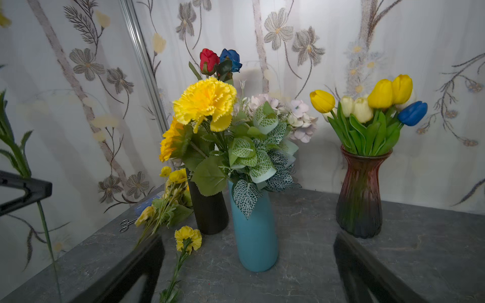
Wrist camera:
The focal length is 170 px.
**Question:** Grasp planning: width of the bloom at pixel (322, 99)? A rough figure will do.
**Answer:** Looks like 4 centimeters.

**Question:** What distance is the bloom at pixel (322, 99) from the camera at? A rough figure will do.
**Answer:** It's roughly 30 centimeters from the lens.

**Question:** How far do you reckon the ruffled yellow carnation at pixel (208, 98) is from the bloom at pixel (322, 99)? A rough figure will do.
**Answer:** Best guess: 21 centimeters.

